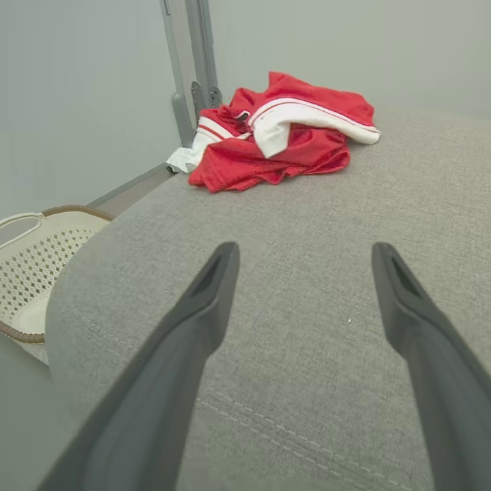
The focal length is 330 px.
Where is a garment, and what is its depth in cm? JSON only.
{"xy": [272, 137], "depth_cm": 29.1}
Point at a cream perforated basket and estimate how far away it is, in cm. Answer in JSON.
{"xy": [3, 277], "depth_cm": 56.6}
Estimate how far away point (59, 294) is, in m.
0.261
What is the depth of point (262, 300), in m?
0.221
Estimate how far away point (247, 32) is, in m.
0.864
